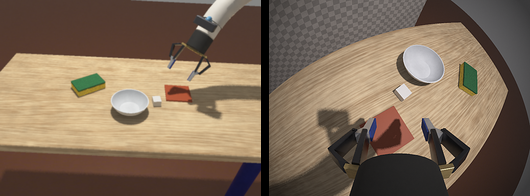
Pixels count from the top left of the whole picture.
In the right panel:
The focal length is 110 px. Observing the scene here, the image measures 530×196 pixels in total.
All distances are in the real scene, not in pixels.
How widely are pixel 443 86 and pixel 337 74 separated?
1.008 ft

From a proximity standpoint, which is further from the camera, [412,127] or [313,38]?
[313,38]

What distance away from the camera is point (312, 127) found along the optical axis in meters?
0.21

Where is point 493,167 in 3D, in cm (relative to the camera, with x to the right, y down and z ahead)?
(178.3, 132.3, 131.5)

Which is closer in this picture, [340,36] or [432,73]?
[432,73]

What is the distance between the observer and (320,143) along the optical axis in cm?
20.4

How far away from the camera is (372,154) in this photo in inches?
9.00

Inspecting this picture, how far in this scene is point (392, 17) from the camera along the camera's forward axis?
66.8 centimetres

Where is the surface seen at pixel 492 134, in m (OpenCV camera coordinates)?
(1.700, 0.666, 1.499)

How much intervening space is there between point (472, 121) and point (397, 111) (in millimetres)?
264

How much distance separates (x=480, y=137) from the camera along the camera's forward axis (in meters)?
0.32

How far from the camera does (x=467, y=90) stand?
13.19 inches

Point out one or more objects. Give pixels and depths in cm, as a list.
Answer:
- block [402, 92]: 26.8 cm
- bowl [423, 64]: 33.1 cm
- sponge [468, 79]: 33.4 cm
- tile [390, 132]: 24.8 cm

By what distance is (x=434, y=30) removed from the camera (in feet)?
1.36

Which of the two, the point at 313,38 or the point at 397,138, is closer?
the point at 397,138

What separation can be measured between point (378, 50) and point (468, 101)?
340 mm

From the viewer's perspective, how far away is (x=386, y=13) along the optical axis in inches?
23.62

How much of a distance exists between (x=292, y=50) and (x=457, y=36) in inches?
35.16
